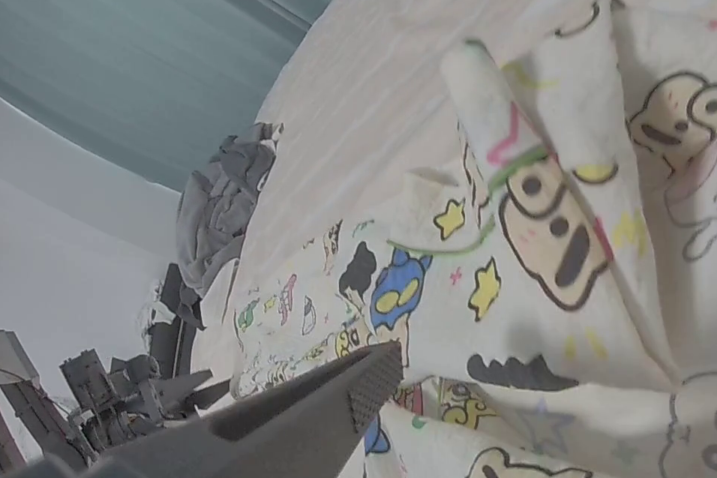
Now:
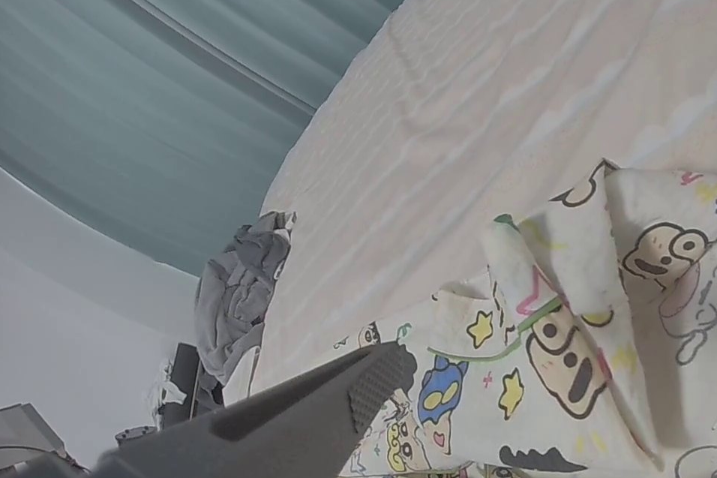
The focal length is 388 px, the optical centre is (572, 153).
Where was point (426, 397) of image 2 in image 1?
[379, 297]
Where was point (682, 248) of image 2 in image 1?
[703, 109]
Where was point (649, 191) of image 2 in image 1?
[667, 29]
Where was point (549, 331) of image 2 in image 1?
[530, 187]
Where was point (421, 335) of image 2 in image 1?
[383, 228]
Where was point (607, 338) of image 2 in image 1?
[608, 202]
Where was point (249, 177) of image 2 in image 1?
[243, 95]
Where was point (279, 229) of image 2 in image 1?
[265, 140]
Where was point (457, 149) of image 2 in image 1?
[446, 37]
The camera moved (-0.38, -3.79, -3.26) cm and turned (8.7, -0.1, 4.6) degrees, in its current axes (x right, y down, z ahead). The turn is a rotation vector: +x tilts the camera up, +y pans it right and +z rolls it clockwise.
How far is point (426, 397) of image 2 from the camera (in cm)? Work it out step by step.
Match in image 1: (379, 297)
Lens distortion: too large to triangulate
Depth: about 19.0 cm
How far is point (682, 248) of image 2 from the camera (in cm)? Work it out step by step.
Match in image 1: (703, 109)
Lens distortion: small
Without the rotation = (703, 109) rotated by (-8.7, 0.1, -4.6) degrees = (701, 158)
Disparity in y = 158 - 248 = -90 px
Pixels from centre = 158 - 153 = 5 px
Depth = (focal length * move down - pixels from centre * move ahead) / disparity = (388 * (-3.79) - 5 * (-3.26)) / (-90) = (-1470.52 - (-16.3)) / (-90) = -1454.22 / (-90) = 16.2 cm
